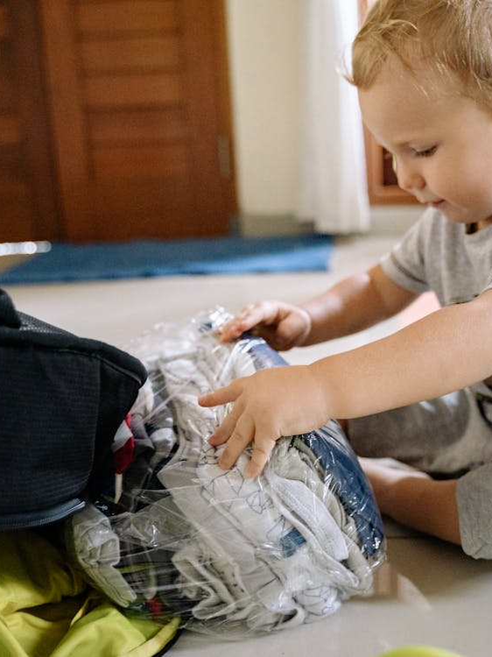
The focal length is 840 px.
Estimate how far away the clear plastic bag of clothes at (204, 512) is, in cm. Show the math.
Edge pixels: (218, 308), (218, 626)
True size ≈ 23.7 cm
Size in the image = 626 − 308 = 318 px
Distance = focal length × true size ÷ size in the image = 840 × 23.7 ÷ 318 = 62.6 cm
